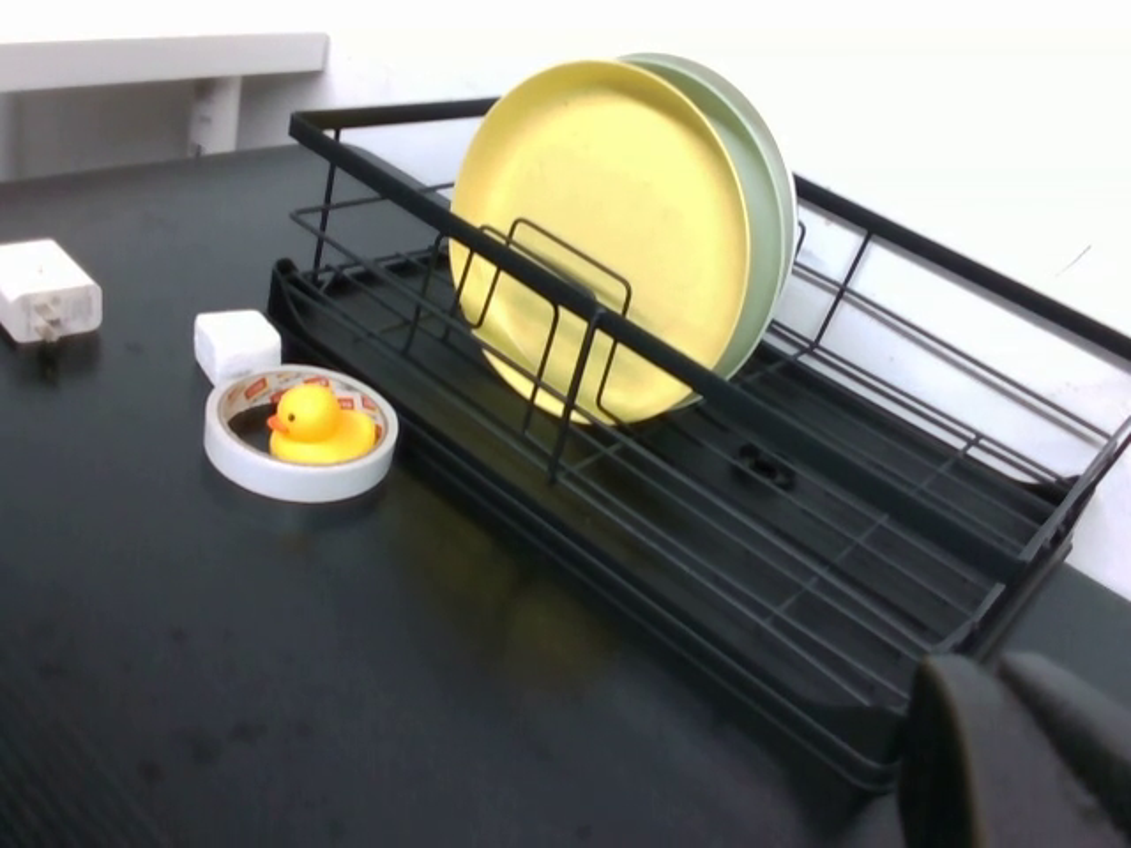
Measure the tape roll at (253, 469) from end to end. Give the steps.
Real span ≈ 9.0 cm
Edges: (204, 434), (396, 434)
Apparent span = 396 - 204 = 192 px
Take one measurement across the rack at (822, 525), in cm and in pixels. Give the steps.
Real span ≈ 46.5 cm
Edges: (299, 113), (1033, 588)
Apparent span = sqrt((1033 - 299)^2 + (588 - 113)^2) = 874 px
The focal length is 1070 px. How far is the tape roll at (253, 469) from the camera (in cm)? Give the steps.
Distance from the camera = focal length * real span / apparent span = 1070 * 9.0 / 192 = 50.2 cm
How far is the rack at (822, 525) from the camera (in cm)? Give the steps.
Distance from the camera = focal length * real span / apparent span = 1070 * 46.5 / 874 = 56.9 cm
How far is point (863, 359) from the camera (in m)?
0.728
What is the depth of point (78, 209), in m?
0.683
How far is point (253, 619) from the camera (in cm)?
43.6
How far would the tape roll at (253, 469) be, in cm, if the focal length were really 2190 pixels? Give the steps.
Distance from the camera = focal length * real span / apparent span = 2190 * 9.0 / 192 = 102.7 cm
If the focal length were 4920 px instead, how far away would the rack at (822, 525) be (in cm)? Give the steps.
Distance from the camera = focal length * real span / apparent span = 4920 * 46.5 / 874 = 261.8 cm
